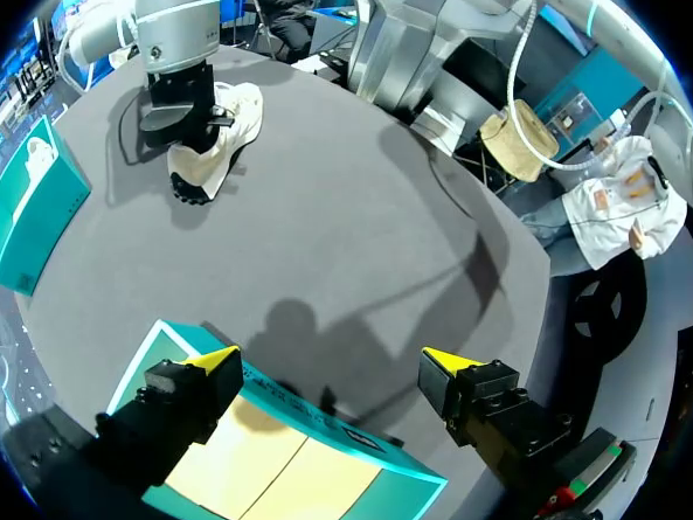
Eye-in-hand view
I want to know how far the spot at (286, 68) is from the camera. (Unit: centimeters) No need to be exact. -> 52 centimeters from the camera.
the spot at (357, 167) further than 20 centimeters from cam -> yep
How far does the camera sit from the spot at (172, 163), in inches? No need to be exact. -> 11 inches from the camera.
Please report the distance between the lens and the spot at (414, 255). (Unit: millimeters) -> Close to 431 millimeters.
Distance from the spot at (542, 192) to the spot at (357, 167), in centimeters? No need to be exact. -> Around 264 centimeters, point to point.
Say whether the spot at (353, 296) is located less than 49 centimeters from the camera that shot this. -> yep
